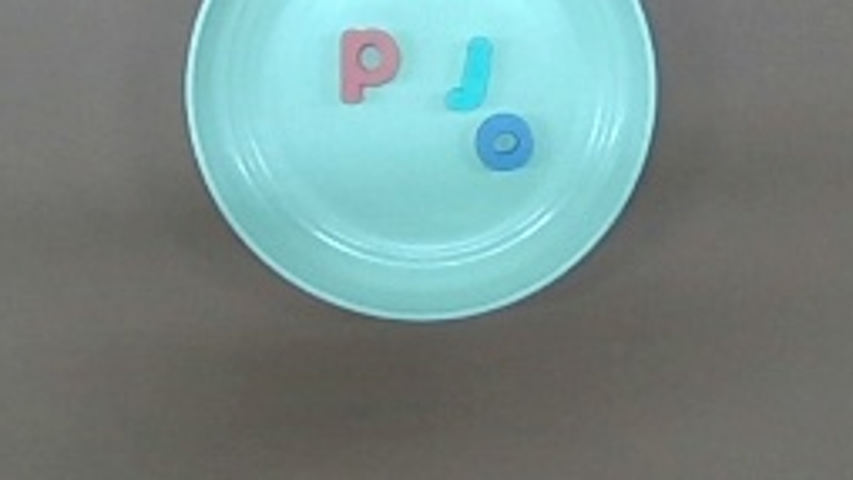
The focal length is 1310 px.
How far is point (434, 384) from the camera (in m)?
0.589
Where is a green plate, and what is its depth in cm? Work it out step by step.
Position in the image: (421, 68)
Edge pixels: (186, 90), (656, 90)
Apparent size = 656 - 186 = 470 px
True size: about 19.8 cm
Distance = focal length * true size / apparent size = 1310 * 19.8 / 470 = 55.2 cm
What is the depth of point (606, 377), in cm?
59.2
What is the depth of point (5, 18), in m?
0.563
